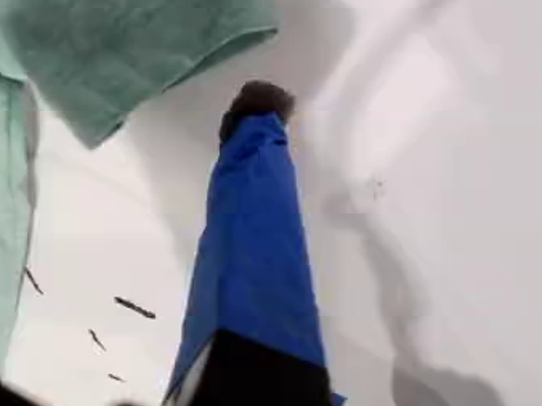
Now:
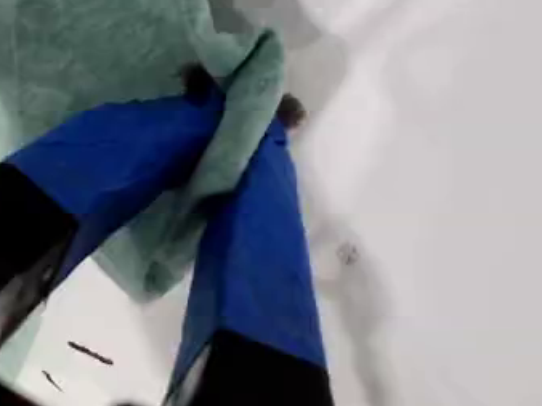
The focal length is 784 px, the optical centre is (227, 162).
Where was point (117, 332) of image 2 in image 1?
[161, 285]
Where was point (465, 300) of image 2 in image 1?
[480, 232]
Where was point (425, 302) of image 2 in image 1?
[444, 236]
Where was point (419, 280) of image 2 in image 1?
[438, 214]
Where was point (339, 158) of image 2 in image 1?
[366, 99]
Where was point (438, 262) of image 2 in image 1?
[455, 195]
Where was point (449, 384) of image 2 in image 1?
[467, 317]
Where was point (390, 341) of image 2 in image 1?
[412, 276]
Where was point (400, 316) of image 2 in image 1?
[421, 252]
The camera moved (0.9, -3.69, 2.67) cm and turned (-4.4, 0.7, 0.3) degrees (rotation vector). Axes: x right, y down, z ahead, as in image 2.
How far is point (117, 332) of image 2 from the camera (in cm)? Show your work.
Same point in image 1: (161, 285)
Lens distortion: small
With the camera's turn undone = (161, 285) rotated by (4.4, -0.7, -0.3) degrees = (152, 224)
Parallax in y = 224 - 332 = -108 px
Pixels from centre = 224 - 162 = 62 px
Depth = (focal length · move down - pixels from centre · move ahead) / parallax = (784 · (-3.69) - 62 · 2.67) / (-108) = (-2892.96 - 165.54) / (-108) = -3058.5 / (-108) = 28.3 cm
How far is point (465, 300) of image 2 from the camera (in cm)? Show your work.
Same point in image 1: (480, 232)
Lens distortion: small
With the camera's turn undone = (480, 232) rotated by (4.4, -0.7, -0.3) degrees = (469, 170)
Parallax in y = 170 - 300 = -130 px
Pixels from centre = 170 - 162 = 8 px
Depth = (focal length · move down - pixels from centre · move ahead) / parallax = (784 · (-3.69) - 8 · 2.67) / (-130) = (-2892.96 - 21.36) / (-130) = -2914.32 / (-130) = 22.4 cm
